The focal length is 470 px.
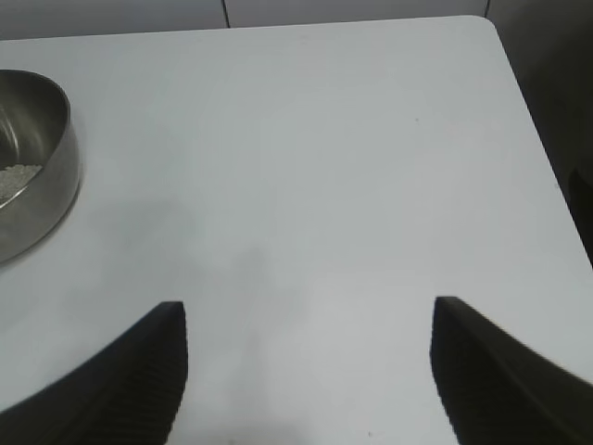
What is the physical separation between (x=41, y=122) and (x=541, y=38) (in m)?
0.63

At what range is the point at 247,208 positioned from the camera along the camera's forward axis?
0.42 m

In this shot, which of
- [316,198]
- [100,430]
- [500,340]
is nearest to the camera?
[100,430]

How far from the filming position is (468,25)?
62.7 centimetres

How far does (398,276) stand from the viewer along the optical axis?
378 mm

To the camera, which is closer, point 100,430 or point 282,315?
point 100,430

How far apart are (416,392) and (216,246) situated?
19.1cm

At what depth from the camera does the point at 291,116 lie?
1.674 ft

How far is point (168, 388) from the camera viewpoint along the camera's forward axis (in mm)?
107

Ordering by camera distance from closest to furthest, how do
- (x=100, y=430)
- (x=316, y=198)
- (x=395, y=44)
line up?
1. (x=100, y=430)
2. (x=316, y=198)
3. (x=395, y=44)

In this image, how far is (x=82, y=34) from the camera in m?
0.68

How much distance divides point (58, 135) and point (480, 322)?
438 millimetres

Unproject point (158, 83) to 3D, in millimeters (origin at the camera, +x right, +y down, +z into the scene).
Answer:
(-162, -148, 550)

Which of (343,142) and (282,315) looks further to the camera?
(343,142)

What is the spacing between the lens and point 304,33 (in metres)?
0.62

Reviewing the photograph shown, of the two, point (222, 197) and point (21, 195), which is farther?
point (222, 197)

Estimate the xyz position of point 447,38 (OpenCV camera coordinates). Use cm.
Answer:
(18.8, -22.1, 60.8)

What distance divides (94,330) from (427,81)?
428 mm

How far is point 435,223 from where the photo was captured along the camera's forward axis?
41.3 centimetres

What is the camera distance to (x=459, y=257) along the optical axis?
0.39 metres

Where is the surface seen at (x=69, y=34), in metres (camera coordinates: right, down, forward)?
(-0.324, -0.250, 0.677)

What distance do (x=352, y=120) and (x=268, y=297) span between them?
0.748ft

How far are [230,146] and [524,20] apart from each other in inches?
17.56
